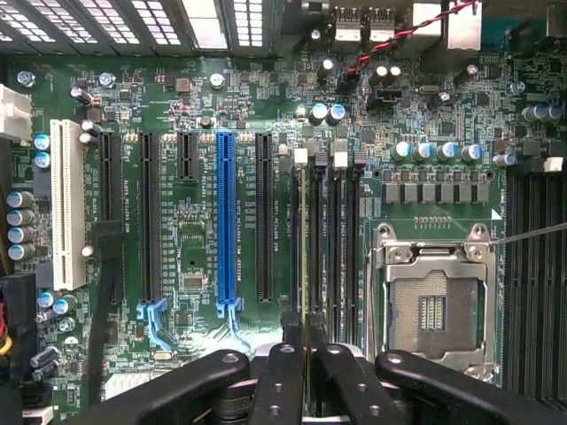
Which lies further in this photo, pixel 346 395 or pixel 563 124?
pixel 563 124

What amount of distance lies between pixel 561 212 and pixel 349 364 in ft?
0.59

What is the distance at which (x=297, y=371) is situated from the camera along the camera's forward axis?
0.09 metres

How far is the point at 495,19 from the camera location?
0.595 feet

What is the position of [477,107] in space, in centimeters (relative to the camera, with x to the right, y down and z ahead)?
(11.2, -6.3, 19.9)

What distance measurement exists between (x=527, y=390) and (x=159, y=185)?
0.24m

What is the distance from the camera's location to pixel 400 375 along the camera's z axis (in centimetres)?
9.4

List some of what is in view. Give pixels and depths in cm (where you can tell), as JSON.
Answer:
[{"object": "empty CPU socket", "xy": [434, 310], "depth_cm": 20.0}, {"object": "ram", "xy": [303, 248]}]

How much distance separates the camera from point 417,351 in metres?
0.20

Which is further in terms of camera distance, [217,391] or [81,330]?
[81,330]

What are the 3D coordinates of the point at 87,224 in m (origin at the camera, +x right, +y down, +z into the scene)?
(-0.106, 0.004, 0.187)

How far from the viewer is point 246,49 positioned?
0.18m

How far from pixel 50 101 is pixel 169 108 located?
0.06m

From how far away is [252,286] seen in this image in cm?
19.5

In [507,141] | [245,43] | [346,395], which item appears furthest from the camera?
[507,141]

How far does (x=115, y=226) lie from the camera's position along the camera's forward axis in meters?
0.17

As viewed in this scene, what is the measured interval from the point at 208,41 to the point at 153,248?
0.363 ft

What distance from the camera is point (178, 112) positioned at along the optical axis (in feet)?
0.62
